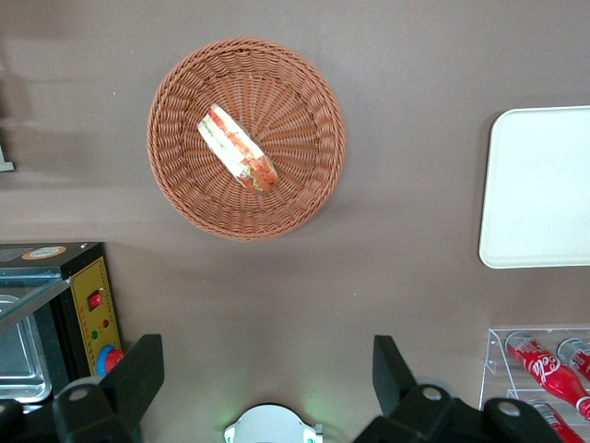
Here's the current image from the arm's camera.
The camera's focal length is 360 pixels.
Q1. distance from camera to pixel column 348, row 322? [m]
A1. 0.667

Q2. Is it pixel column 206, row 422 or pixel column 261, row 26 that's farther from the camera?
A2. pixel column 206, row 422

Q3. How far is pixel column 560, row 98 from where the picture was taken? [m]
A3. 0.548

